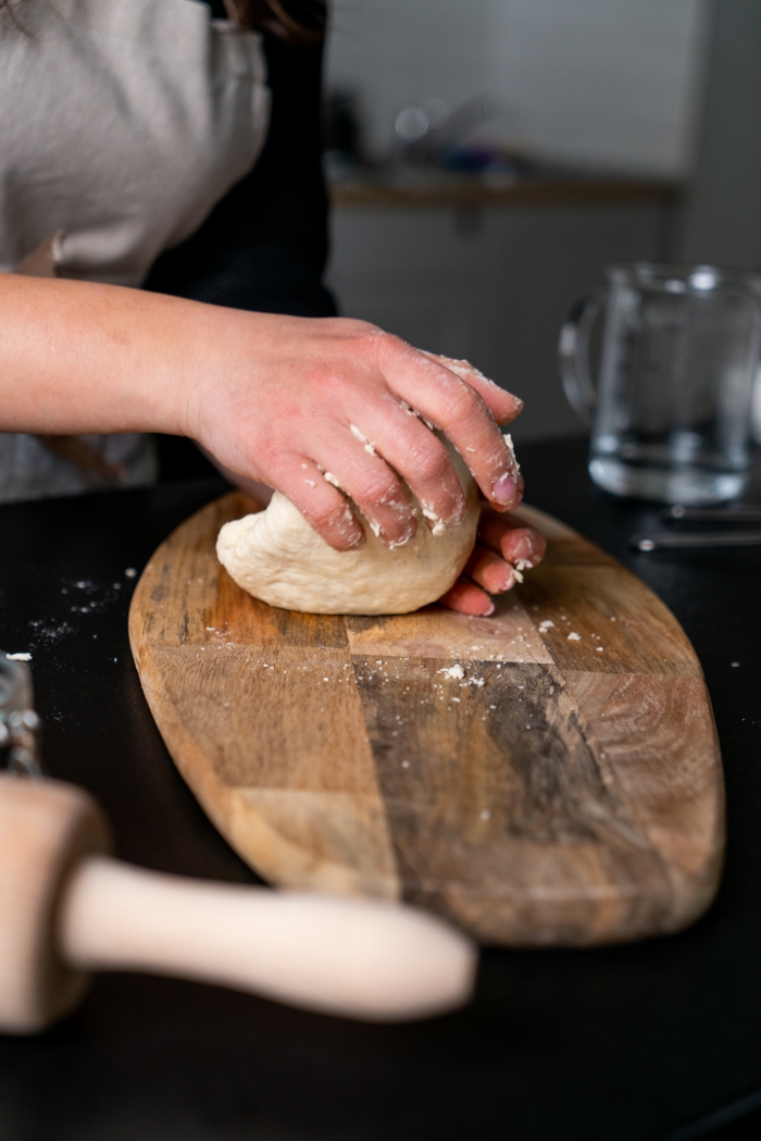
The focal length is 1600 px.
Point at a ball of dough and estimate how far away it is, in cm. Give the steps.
Pixel: (345, 575)
Edges: (224, 563), (468, 555)
Size in pixels = sqrt((468 - 224)^2 + (563 - 555)^2) = 244 px
Physical size: about 11.9 cm
Depth = focal length * physical size / size in pixels = 1600 * 11.9 / 244 = 78.0 cm
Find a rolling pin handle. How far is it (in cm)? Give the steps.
Pixel: (267, 942)
Edges: (62, 908), (473, 977)
Size in pixels = sqrt((473 - 62)^2 + (977 - 908)^2) = 417 px
Physical size: about 13.3 cm
Depth = focal length * physical size / size in pixels = 1600 * 13.3 / 417 = 51.0 cm
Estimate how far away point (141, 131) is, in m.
0.915
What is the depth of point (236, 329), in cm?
74.3
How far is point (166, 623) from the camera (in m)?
0.758
